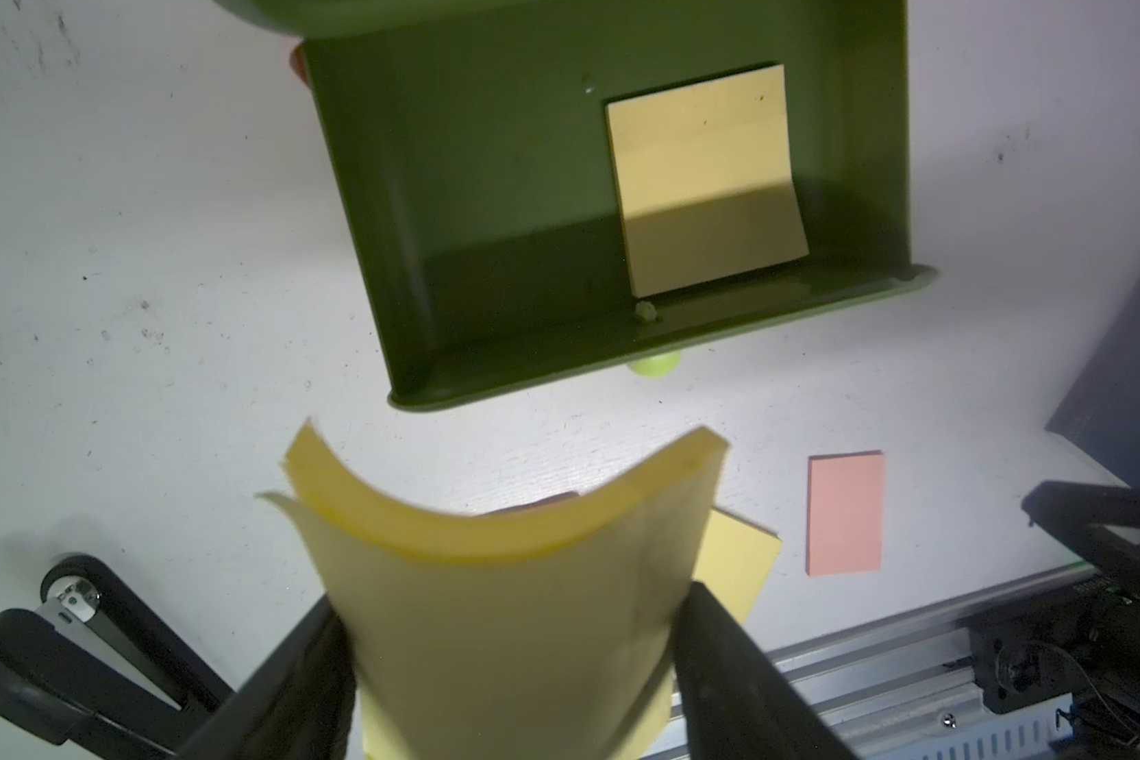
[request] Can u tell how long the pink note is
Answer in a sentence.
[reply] It measures roughly 3.1 inches.
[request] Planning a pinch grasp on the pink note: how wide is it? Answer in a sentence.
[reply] I'd estimate 2.0 inches.
